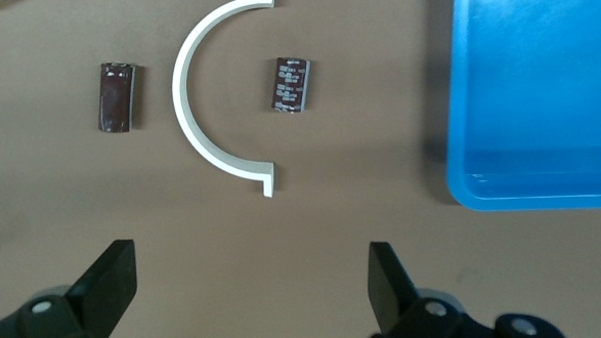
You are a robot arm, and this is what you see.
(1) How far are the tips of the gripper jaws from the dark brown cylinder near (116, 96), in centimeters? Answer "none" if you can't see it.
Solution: around 24.7 cm
